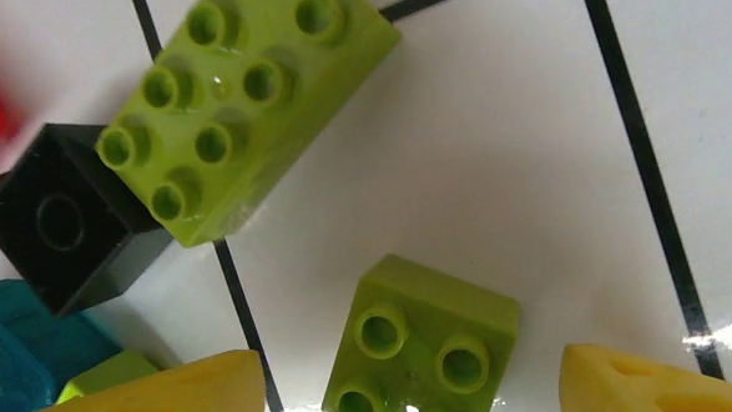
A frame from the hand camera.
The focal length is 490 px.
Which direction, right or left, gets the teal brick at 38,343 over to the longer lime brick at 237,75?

Right

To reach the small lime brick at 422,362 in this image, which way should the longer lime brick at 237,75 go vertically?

Down

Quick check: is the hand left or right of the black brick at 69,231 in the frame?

Right

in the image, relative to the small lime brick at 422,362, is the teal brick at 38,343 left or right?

Left

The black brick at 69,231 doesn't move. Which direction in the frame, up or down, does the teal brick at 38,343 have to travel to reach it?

Up

